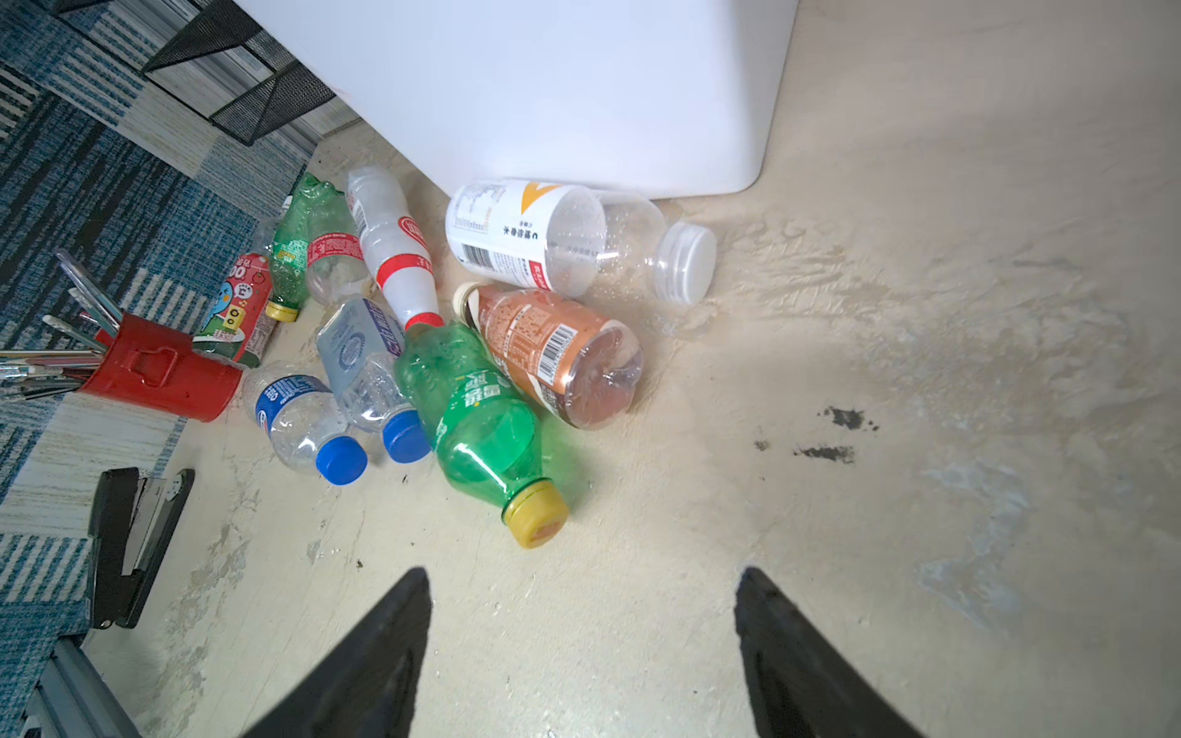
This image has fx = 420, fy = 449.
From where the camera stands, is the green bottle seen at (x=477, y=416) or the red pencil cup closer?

The green bottle sits closer.

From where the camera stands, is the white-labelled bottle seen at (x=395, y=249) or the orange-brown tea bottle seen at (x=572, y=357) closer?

The orange-brown tea bottle sits closer.

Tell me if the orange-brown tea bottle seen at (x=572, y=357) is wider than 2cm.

yes

